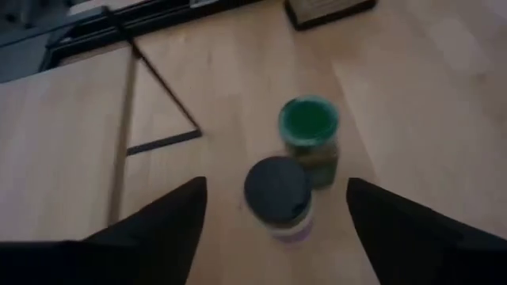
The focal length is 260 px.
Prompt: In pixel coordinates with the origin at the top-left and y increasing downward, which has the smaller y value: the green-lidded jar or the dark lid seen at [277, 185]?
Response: the green-lidded jar

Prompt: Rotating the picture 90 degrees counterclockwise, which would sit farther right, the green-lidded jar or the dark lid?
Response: the dark lid

